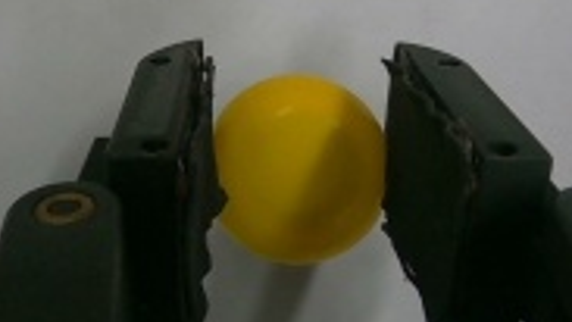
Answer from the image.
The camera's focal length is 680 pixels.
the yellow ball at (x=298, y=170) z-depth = 9.1 centimeters
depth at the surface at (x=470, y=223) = 7.5 centimeters
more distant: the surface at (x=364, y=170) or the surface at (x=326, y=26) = The surface at (x=326, y=26)
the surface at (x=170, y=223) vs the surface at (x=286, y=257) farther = The surface at (x=286, y=257)
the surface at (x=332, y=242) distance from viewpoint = 9.4 centimeters
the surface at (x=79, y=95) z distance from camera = 13.2 centimeters
